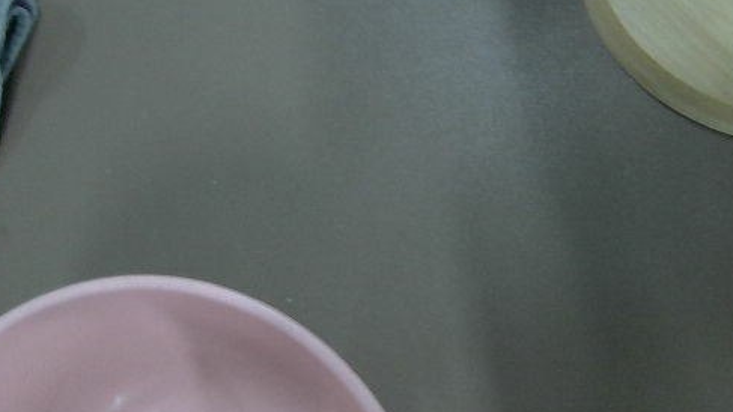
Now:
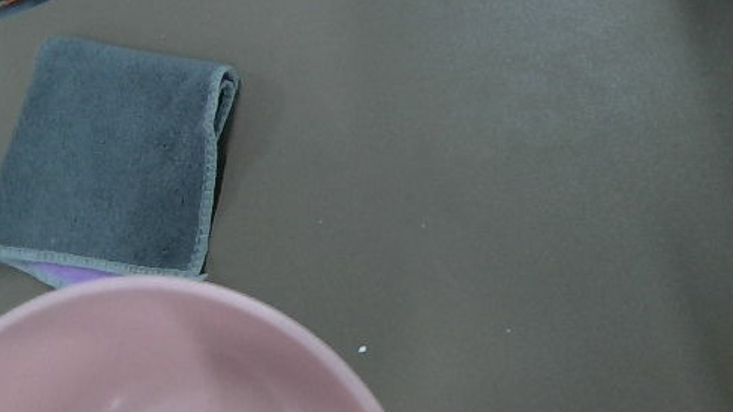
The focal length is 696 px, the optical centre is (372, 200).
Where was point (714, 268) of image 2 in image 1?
[501, 244]
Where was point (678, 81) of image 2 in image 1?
[488, 45]
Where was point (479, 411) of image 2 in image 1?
hidden
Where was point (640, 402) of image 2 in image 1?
[412, 380]
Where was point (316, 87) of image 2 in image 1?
[120, 23]
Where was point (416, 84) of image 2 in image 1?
[224, 28]
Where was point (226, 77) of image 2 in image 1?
[19, 3]
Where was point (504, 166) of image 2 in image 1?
[305, 122]
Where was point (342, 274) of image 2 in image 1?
[125, 229]
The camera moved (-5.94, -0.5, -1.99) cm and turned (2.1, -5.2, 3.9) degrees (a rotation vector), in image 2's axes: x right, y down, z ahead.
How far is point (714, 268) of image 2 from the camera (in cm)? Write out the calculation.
Match in image 1: (501, 244)
Lens distortion: small
With the camera's turn undone = (501, 244) rotated by (-2.1, 5.2, -3.9) degrees = (572, 260)
Shift in x = 572 - 714 = -142 px
Pixels from centre = 572 - 372 = 200 px
Depth = (focal length * move right - pixels from centre * move ahead) / shift = (696 * (-5.94) - 200 * (-1.99)) / (-142) = (-4134.24 - (-398)) / (-142) = -3736.24 / (-142) = 26.3 cm
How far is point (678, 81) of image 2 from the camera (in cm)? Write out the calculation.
Match in image 1: (488, 45)
Lens distortion: small
With the camera's turn undone = (488, 45) rotated by (-2.1, 5.2, -3.9) degrees = (543, 59)
Shift in x = 543 - 678 = -135 px
Pixels from centre = 543 - 372 = 171 px
Depth = (focal length * move right - pixels from centre * move ahead) / shift = (696 * (-5.94) - 171 * (-1.99)) / (-135) = (-4134.24 - (-340.29)) / (-135) = -3793.95 / (-135) = 28.1 cm
